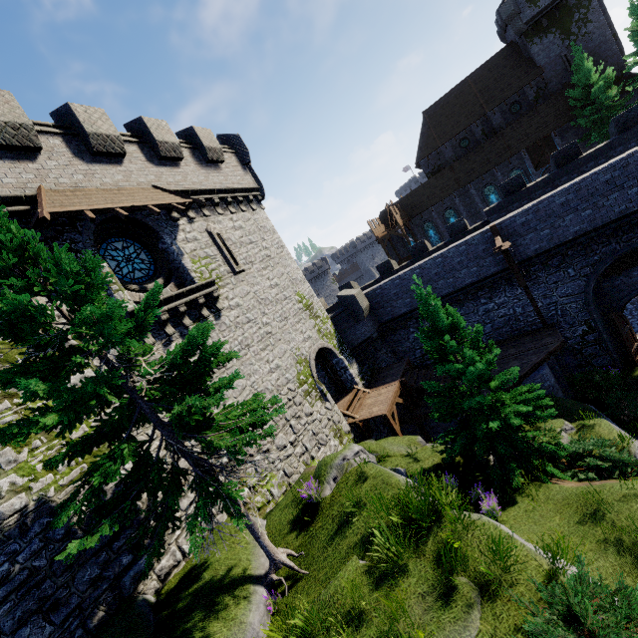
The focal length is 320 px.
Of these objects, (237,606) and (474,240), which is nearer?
(237,606)

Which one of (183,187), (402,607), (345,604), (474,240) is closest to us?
(402,607)

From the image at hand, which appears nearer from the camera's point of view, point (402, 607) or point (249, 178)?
point (402, 607)

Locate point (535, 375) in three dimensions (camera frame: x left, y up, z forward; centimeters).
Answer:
(-1103, -287, 1623)

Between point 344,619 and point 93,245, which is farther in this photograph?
point 93,245

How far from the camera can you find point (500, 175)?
37.4m

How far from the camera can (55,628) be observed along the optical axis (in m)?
6.56

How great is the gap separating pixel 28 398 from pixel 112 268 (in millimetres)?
8322

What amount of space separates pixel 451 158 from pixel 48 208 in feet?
146

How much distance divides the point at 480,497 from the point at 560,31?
47.7 meters

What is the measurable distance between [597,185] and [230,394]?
2008cm

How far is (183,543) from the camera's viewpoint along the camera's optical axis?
29.1 feet

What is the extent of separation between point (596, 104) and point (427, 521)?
40703 mm

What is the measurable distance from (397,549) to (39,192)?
13623 millimetres

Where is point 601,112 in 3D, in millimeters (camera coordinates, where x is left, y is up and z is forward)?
(-27118, 19848, 30609)

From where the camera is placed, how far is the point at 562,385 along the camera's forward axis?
17.1 metres

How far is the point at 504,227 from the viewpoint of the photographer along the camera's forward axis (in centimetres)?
1806

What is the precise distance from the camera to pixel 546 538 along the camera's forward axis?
808 centimetres

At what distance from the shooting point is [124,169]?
42.0 ft

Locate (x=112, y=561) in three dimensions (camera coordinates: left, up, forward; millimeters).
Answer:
(5020, -5891, 7742)

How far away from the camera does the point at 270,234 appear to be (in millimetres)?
19609

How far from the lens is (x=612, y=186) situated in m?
15.6

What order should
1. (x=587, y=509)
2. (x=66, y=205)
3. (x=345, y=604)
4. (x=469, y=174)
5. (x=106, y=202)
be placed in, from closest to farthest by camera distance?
(x=345, y=604), (x=587, y=509), (x=66, y=205), (x=106, y=202), (x=469, y=174)
